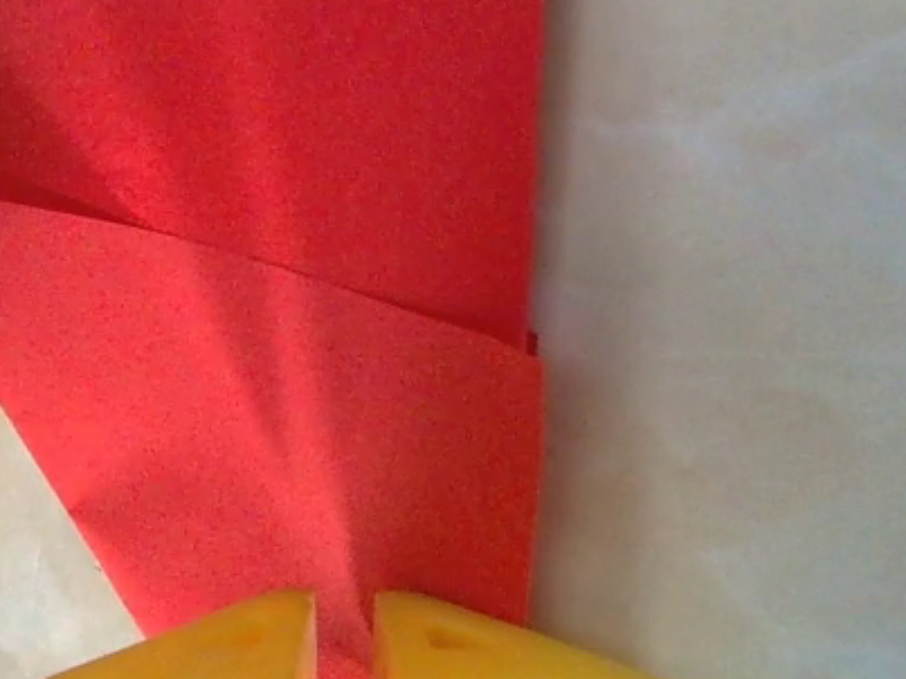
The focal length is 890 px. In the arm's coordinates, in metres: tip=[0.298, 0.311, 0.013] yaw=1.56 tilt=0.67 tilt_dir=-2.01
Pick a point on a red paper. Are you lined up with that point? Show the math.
Red paper: pixel (198, 149)
Where the gripper would land if it went straight down: (356, 630)
Error right in the picture: about -0.020 m
Error up in the picture: about 0.051 m
Picture right, in the arm's axes = (cos(yaw), sin(yaw)) = (cos(1.56), sin(1.56)) = (0.011, 1.000)
Picture up, in the arm's axes = (-sin(yaw), cos(yaw)) = (-1.000, 0.011)
Move = error right * picture right + error up * picture up = -0.020 * (0.011, 1.000) + 0.051 * (-1.000, 0.011) = (-0.051, -0.019) m
New position = tip + move = (0.298, 0.311) + (-0.051, -0.019) = (0.247, 0.292) m
Length of the move = sqrt((-0.051)^2 + (-0.019)^2) = 0.054 m
Lined up (within 0.02 m)? 0.054 >= 0.02, so no
